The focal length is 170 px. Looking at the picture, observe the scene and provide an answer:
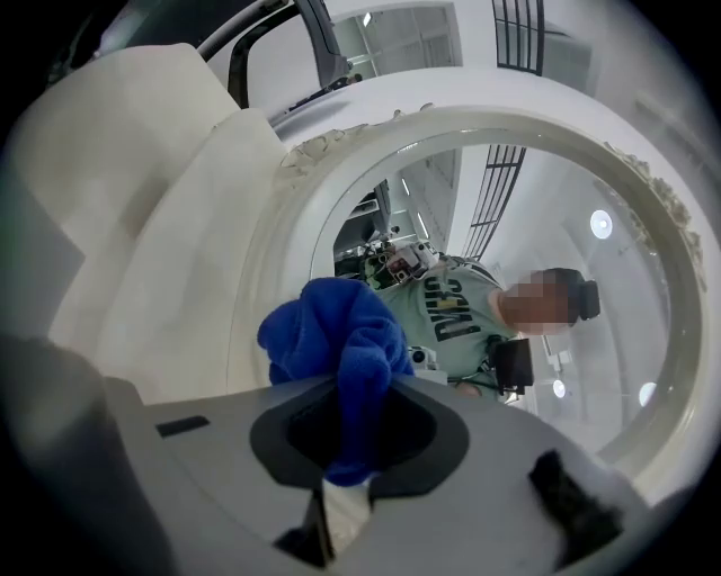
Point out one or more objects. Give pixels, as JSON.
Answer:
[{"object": "mirror", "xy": [506, 226]}, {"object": "cloth", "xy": [338, 339]}]

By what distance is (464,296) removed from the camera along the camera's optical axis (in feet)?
1.587

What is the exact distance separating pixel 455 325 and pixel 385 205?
68.0 centimetres

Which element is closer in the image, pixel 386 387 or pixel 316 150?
pixel 386 387

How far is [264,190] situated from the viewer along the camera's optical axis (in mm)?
244

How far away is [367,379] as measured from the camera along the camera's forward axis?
0.083 meters

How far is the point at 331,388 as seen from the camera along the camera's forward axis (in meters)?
0.084

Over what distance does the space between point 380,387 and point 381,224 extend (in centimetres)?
93.4

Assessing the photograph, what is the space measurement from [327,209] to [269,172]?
0.622 ft

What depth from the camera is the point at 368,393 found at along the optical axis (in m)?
0.083

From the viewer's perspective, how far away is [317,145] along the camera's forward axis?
0.228 meters

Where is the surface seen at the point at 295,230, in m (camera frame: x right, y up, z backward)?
(-0.072, 0.062, -0.171)

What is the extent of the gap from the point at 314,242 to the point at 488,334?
0.499 m

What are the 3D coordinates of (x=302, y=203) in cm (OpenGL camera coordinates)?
(-7.0, 9.8, -17.9)

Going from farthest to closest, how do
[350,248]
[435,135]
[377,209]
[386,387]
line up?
[350,248], [377,209], [435,135], [386,387]

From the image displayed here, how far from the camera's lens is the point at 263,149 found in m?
0.247

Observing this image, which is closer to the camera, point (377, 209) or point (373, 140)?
point (373, 140)

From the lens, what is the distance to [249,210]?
21.2 centimetres
